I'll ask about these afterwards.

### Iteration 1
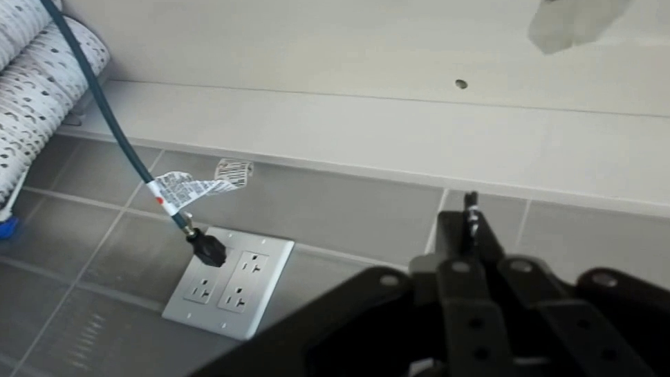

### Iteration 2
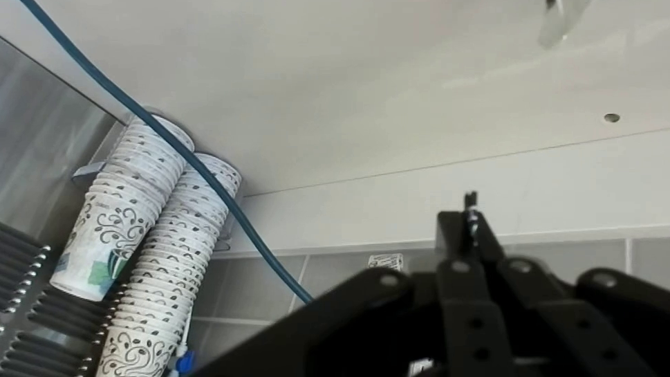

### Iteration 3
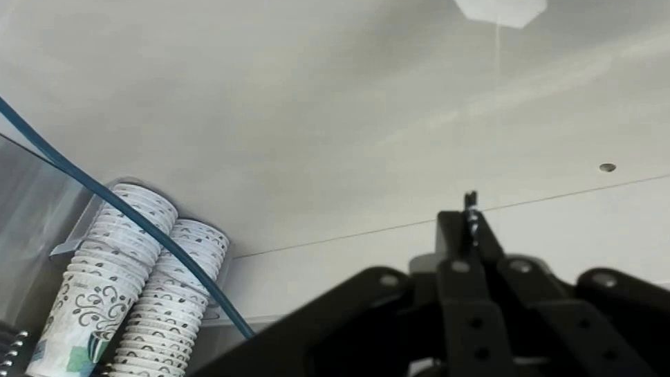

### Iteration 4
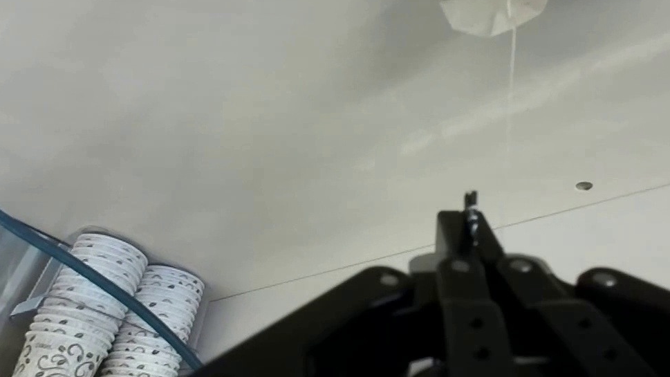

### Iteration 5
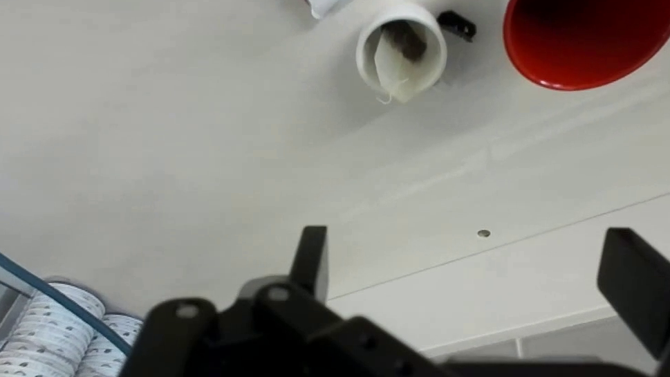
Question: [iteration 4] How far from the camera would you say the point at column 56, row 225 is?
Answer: 0.653 m

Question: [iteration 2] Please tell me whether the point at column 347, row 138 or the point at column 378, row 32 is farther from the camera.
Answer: The point at column 347, row 138

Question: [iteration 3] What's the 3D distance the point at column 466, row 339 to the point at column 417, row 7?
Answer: 0.310 m

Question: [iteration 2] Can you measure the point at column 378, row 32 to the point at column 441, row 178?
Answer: 0.220 m

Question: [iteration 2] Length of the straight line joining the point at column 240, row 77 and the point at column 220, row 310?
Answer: 0.365 m

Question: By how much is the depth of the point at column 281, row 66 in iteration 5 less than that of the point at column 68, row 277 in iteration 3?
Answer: 0.194 m

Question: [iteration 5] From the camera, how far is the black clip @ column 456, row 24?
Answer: 0.379 m

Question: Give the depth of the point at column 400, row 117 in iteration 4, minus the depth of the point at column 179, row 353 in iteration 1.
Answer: -0.133 m

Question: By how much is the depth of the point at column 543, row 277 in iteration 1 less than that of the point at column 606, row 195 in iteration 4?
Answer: 0.327 m

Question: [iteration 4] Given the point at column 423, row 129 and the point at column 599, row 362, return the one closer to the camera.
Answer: The point at column 599, row 362

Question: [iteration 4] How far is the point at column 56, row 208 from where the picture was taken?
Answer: 0.615 m

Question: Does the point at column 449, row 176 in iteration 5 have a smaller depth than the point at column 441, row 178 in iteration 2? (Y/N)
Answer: Y

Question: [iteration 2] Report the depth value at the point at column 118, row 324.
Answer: 0.654 m

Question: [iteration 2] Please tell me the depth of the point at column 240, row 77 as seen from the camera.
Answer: 0.579 m

